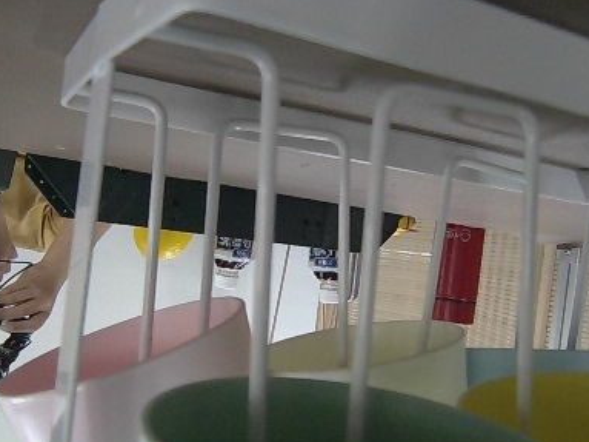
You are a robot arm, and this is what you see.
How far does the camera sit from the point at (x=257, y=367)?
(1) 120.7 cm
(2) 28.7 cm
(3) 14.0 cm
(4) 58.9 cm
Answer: 3
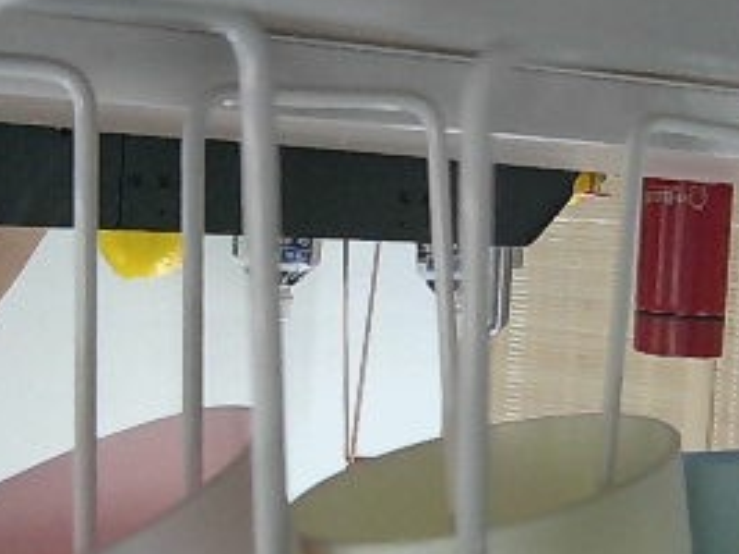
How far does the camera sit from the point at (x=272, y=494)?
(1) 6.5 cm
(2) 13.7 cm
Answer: 2
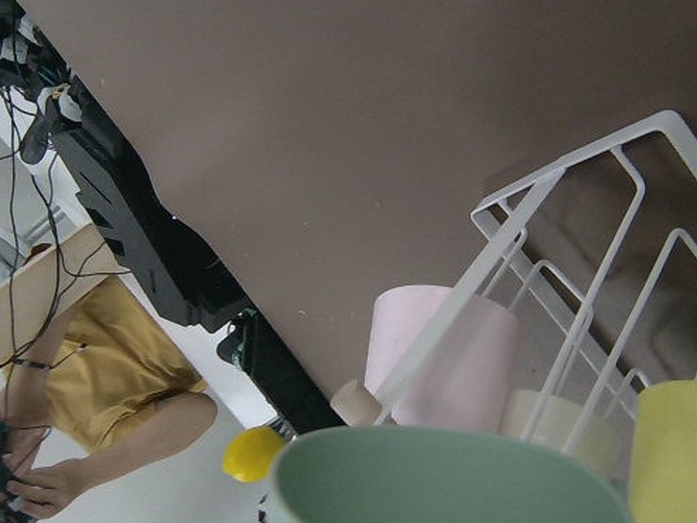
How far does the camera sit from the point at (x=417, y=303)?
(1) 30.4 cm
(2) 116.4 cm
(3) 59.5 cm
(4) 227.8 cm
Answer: 1
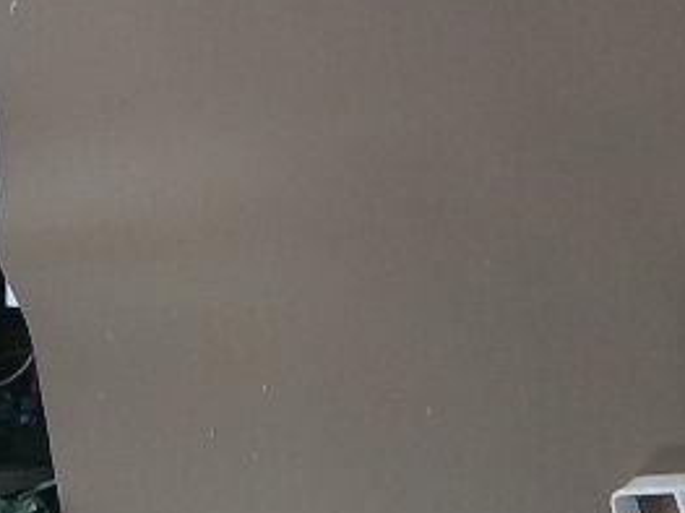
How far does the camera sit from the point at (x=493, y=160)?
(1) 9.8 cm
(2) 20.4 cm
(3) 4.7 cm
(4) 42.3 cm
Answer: 4
